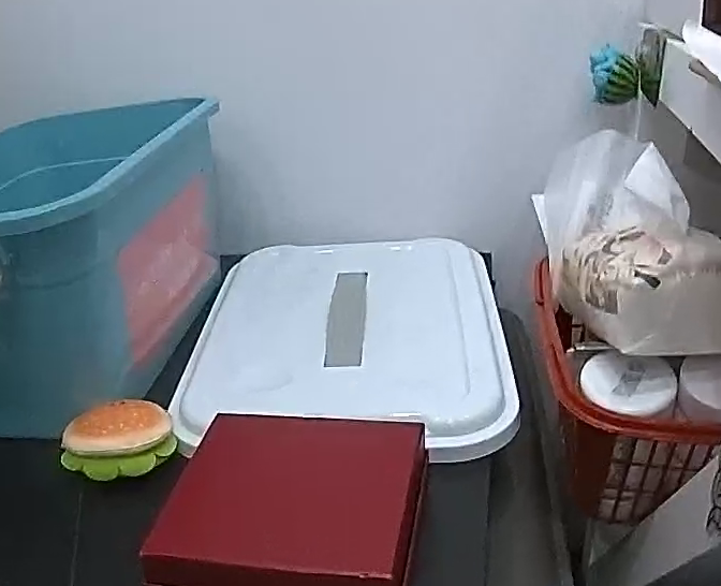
The estimated depth of point (452, 129) from the camera is 62 cm.
A straight line from point (178, 467) to point (368, 113) would be 33 cm long.
The vector from point (452, 129) to point (37, 15) has a length of 37 cm.
The camera sees point (523, 396) at a depth of 57 cm.
Of point (368, 113) and point (178, 467), the more distant from the viewpoint is point (368, 113).
Straight-line distance, point (0, 411) to point (523, 396): 36 cm.
Of point (54, 258) and point (37, 15), nearest the camera position is point (54, 258).
The estimated depth of point (0, 411) from the camera is 44 cm.
